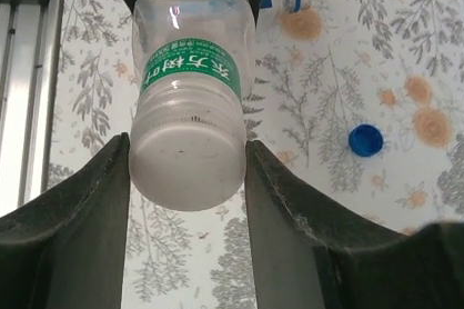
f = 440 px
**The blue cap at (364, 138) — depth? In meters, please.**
0.427

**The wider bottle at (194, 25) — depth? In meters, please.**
0.186

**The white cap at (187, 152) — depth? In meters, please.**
0.137

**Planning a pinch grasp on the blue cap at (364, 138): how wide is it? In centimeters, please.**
3.3

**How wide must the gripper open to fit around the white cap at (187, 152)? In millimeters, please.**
36

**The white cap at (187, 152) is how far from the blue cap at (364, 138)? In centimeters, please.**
33.6

